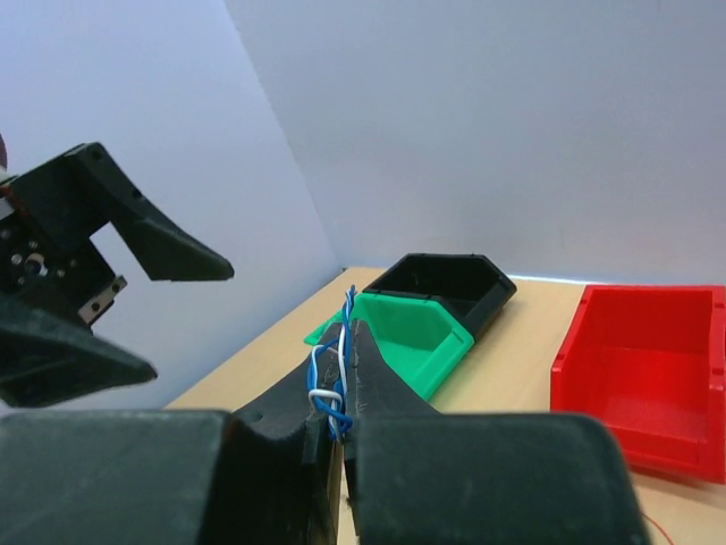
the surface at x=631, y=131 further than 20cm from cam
Yep.

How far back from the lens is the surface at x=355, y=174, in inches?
32.6

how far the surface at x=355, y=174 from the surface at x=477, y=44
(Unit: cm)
33.4

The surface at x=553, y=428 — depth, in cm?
3.3

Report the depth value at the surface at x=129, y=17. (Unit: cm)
70.1

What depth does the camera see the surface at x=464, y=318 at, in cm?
56.2

